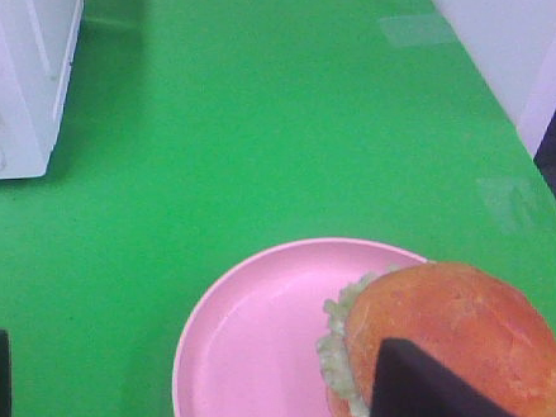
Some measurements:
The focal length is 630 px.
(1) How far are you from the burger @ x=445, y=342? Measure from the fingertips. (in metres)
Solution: Close to 0.208 m.
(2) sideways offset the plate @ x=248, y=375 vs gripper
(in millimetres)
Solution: Estimate: 37 mm right.
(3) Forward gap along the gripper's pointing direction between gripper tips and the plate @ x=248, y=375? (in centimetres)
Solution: I'd say 22.9 cm.
